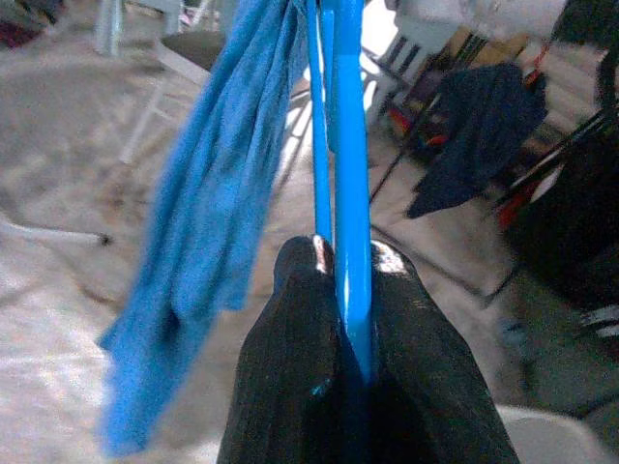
Q1. Range to the blue bar at (349, 184)? I need it in centimeters. Answer in JSON.
A1. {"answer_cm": 7.9}

Q2. Estimate how far from the lens the point at (65, 447) is. I need it in centimeters. Answer in JSON.
A2. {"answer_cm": 66.1}

Q3. Estimate the distance between the camera and the point at (73, 172). I need it in centimeters. Answer in JSON.
A3. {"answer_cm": 105.2}

Q4. I'd like the distance from the camera to the point at (342, 130). I need it in centimeters. Answer in JSON.
A4. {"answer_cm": 8.3}

Q5. The point at (346, 308) — depth? I need it in centimeters. Answer in JSON.
A5. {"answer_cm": 6.9}

Q6. The point at (366, 333) — depth? I need it in centimeters. Answer in JSON.
A6. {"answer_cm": 6.7}

